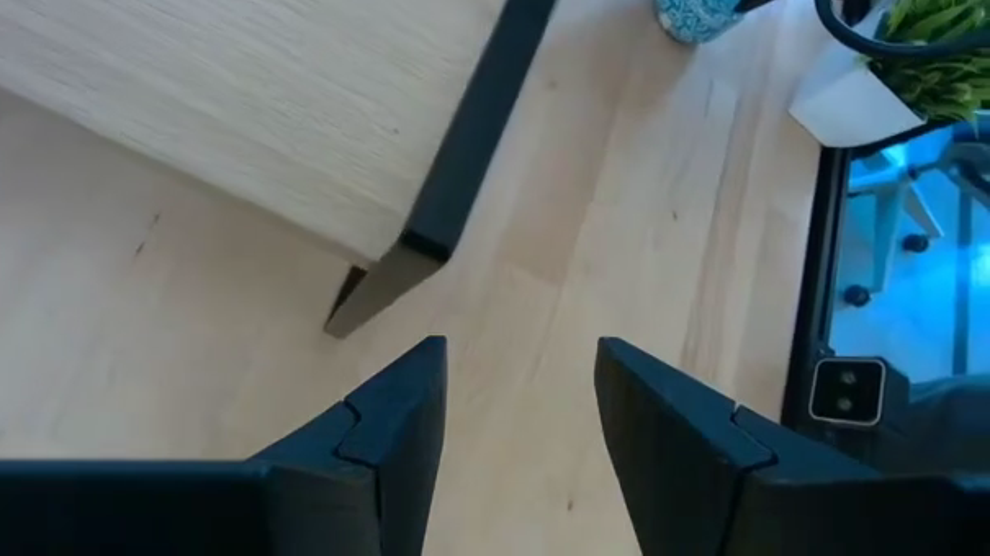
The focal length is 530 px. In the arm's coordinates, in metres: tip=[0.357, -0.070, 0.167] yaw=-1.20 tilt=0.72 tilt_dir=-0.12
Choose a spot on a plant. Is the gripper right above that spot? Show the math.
Plant: at (936, 13)
Where the gripper would land: (359, 392)
Error right in the picture ≈ 0.321 m
Error up in the picture ≈ 0.232 m
Picture right, in the arm's axes = (cos(yaw), sin(yaw)) = (cos(-1.20), sin(-1.20)) = (0.362, -0.932)
Picture up, in the arm's axes = (-sin(yaw), cos(yaw)) = (0.932, 0.362)
Move = error right * picture right + error up * picture up = 0.321 * (0.362, -0.932) + 0.232 * (0.932, 0.362) = (0.332, -0.215) m
New position = tip + move = (0.357, -0.070) + (0.332, -0.215) = (0.689, -0.285) m
Distance to move = sqrt(0.332^2 + (-0.215)^2) = 0.396 m
Lined up (within 0.02 m)? 0.396 >= 0.02, so no
